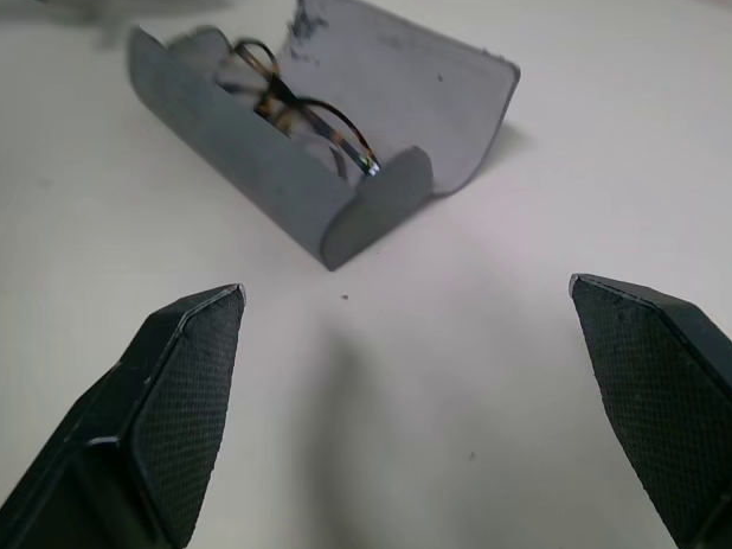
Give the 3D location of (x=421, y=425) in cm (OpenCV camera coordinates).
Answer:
(1.6, 4.5, 14.1)

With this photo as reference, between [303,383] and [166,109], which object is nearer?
[303,383]

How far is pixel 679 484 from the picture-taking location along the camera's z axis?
68mm

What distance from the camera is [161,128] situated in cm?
24.7

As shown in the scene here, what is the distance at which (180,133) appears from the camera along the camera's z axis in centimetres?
22.3

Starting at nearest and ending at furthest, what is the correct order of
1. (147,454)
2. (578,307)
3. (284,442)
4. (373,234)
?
(147,454) → (578,307) → (284,442) → (373,234)

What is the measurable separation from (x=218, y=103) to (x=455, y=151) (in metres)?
0.107

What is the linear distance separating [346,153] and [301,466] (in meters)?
0.131

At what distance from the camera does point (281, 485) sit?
0.423 feet

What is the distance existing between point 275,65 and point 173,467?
10.19 inches

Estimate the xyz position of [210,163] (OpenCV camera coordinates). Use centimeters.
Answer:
(-7.0, -5.0, 21.2)

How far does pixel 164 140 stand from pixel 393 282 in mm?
148

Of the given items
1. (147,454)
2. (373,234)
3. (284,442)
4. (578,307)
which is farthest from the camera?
(373,234)

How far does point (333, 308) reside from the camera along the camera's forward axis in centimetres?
17.1

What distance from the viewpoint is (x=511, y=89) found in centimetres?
20.2

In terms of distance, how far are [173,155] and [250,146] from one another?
0.218 feet

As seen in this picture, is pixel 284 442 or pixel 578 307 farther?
pixel 284 442

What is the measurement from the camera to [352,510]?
12.6cm

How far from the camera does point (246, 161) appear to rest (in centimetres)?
18.9

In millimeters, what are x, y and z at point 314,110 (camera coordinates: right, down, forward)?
(-26, -81, 234)

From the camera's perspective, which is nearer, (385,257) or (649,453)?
(649,453)

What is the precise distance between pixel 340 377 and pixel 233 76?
6.42 inches

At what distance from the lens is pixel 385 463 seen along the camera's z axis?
135 mm
